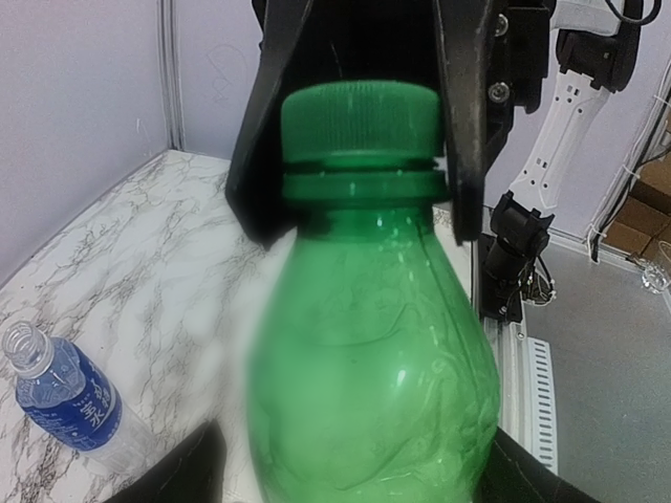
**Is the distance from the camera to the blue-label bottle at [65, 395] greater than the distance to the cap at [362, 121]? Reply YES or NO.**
YES.

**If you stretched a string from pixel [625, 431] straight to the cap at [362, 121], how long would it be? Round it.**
22 inches.

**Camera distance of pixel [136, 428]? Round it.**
10 inches.

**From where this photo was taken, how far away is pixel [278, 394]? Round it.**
2 inches.

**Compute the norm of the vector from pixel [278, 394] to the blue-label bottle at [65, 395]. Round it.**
8 inches.

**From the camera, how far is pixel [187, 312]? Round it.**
17 inches.

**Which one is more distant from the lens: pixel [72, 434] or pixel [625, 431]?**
Pixel [625, 431].

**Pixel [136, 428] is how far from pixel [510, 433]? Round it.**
15 inches.

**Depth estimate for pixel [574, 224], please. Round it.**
26 inches.

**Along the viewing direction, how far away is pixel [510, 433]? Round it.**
14 inches.

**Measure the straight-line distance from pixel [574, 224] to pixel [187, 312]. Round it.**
30 inches.

